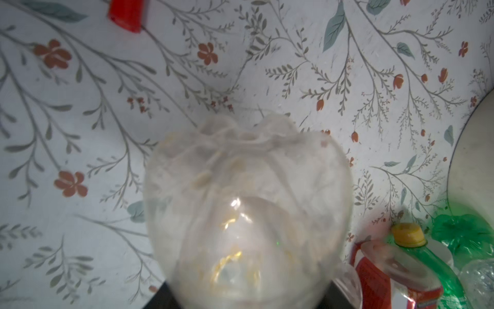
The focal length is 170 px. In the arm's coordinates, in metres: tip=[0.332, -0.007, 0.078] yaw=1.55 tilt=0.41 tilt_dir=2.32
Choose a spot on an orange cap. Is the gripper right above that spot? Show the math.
Orange cap: pixel (407, 232)
Going straight down, the gripper lands at: (223, 202)
Error right in the image ≈ 0.227 m
Error up in the image ≈ -0.060 m
Image right, in the arm's axes = (cos(yaw), sin(yaw)) = (cos(1.55), sin(1.55)) = (0.021, 1.000)
Image up, in the arm's axes = (-sin(yaw), cos(yaw)) = (-1.000, 0.021)
Move = error right * image right + error up * image up = 0.227 * (0.021, 1.000) + (-0.060) * (-1.000, 0.021) = (0.065, 0.226) m
New position = tip + move = (0.332, -0.007) + (0.065, 0.226) = (0.397, 0.219) m
Distance to move = sqrt(0.065^2 + 0.226^2) = 0.235 m
Lined up (within 0.02 m)? 0.235 >= 0.02, so no
